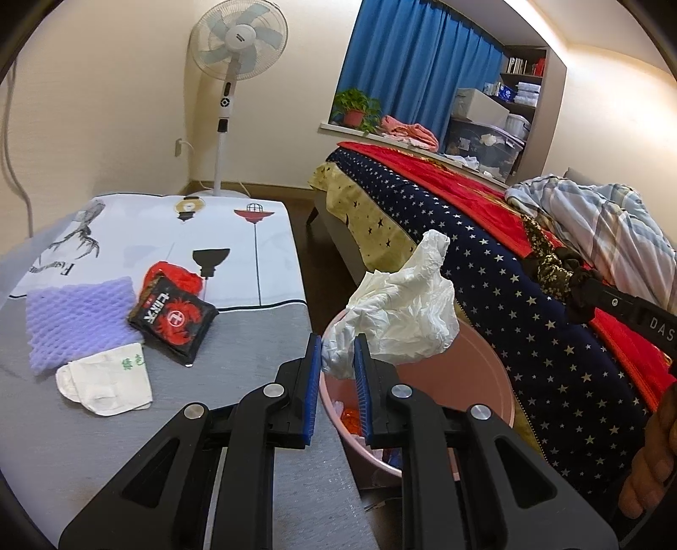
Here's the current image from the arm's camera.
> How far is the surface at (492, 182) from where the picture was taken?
roughly 6.1 ft
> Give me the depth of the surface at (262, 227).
roughly 1.4 ft
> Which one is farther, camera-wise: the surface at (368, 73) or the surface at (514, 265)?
the surface at (368, 73)
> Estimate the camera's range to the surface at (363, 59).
roughly 5.2 ft
